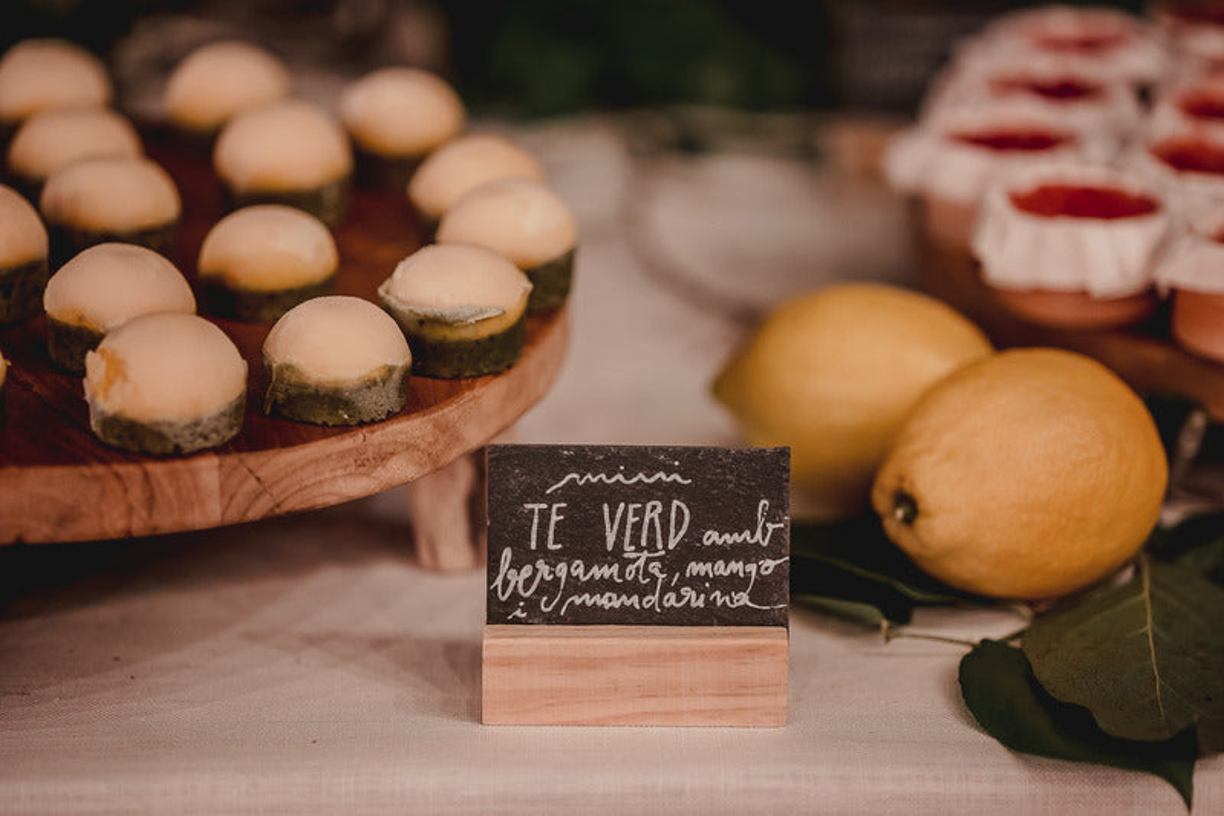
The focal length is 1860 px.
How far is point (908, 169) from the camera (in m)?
0.69
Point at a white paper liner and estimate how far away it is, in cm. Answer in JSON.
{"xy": [970, 163], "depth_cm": 66.1}
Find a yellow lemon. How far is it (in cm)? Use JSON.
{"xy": [1022, 475], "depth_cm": 50.0}
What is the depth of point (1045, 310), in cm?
60.2
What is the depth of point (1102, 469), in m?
0.50
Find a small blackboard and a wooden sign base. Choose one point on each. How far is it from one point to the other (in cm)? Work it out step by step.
Small blackboard: at (637, 535), depth ≈ 47.9 cm
Wooden sign base: at (634, 674), depth ≈ 47.9 cm
Difference in the image plane ≈ 3.6 cm
Depth difference = 47.9 − 47.9 = 0.0 cm
Distance = √(difference in the image plane² + depth difference²) = √(3.6² + 0.0²) = 3.6 cm
